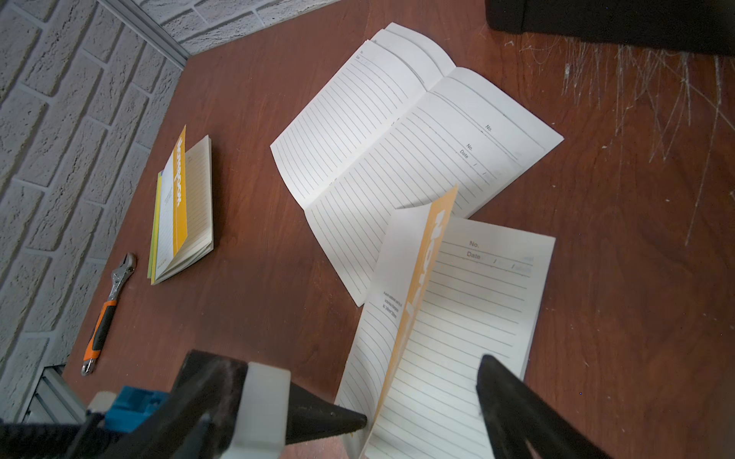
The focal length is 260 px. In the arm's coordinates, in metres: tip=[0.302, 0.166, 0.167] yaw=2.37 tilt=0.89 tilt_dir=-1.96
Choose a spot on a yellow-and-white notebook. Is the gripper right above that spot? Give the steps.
Yellow-and-white notebook: pixel (453, 301)
Spot straight below the gripper: (431, 346)
Offset right in the image ≈ 0.022 m
Offset up in the image ≈ 0.035 m
Image right, in the arm's axes = (cos(yaw), sin(yaw)) = (cos(2.37), sin(2.37)) = (-0.717, 0.697)
Image up, in the arm's axes = (-sin(yaw), cos(yaw)) = (-0.697, -0.717)
Move = offset right × image right + offset up × image up = 0.022 × (-0.717, 0.697) + 0.035 × (-0.697, -0.717) = (-0.040, -0.010) m
Target = tip + move = (0.302, 0.166) + (-0.040, -0.010) = (0.262, 0.156) m
Distance to move = √((-0.040)² + (-0.010)²) = 0.041 m
Lined up (within 0.02 m)? 0.041 ≥ 0.02, so no
